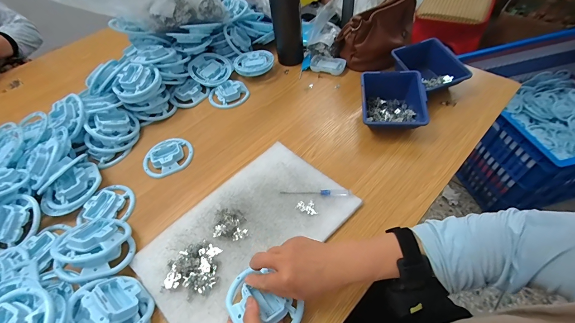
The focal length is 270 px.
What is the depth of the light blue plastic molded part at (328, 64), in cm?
71.2
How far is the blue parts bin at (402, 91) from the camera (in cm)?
56.7
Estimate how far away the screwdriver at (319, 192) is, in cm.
48.2
